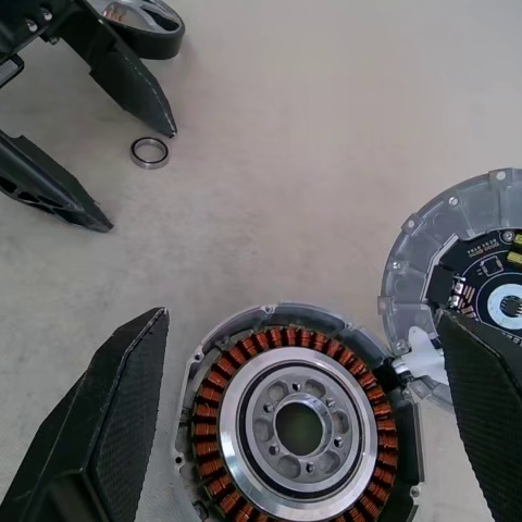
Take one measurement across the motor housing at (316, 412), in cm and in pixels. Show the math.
True size ≈ 8.2 cm
Endpoints: (179, 412), (417, 412)
Apparent size = 417 - 179 = 238 px
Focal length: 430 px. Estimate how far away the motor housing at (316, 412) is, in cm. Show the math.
Distance from the camera = focal length * true size / apparent size = 430 * 8.2 / 238 = 14.8 cm
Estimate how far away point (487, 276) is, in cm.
13.5
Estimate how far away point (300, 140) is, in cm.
26.1
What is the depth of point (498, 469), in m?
0.07
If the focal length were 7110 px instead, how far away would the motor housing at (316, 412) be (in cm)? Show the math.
Distance from the camera = focal length * true size / apparent size = 7110 * 8.2 / 238 = 245.0 cm
